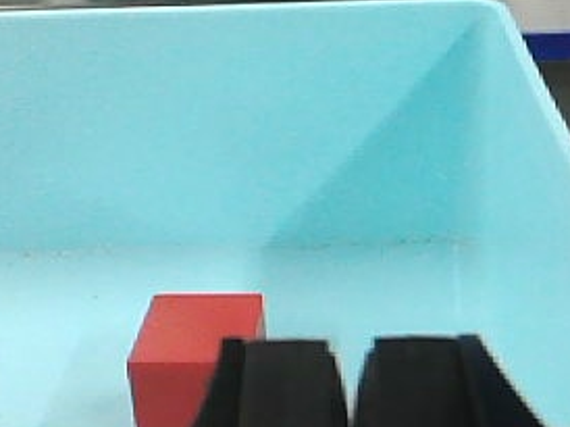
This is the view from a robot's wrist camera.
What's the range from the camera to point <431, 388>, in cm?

Somewhere near 10.2 centimetres.

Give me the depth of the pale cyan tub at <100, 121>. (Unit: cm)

Somewhere near 39.1 centimetres.

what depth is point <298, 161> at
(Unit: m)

It's about 0.396 metres away.

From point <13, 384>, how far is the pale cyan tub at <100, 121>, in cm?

Somewhere around 10.3 centimetres.

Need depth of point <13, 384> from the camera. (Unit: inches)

It's roughly 13.5 inches from the lens.

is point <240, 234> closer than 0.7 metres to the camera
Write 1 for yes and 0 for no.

1

